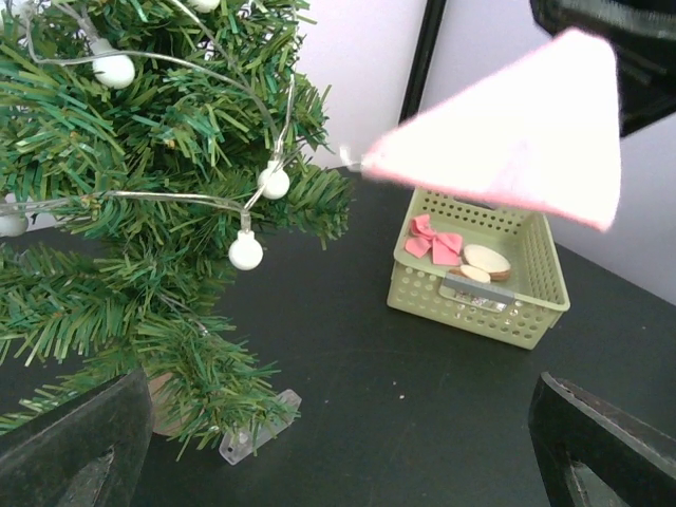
Is rightward gripper motion going to take it toward the ornament near column 276, row 180?
No.
Is the end effector offset to the right relative to the bulb near column 245, row 254?
Yes.
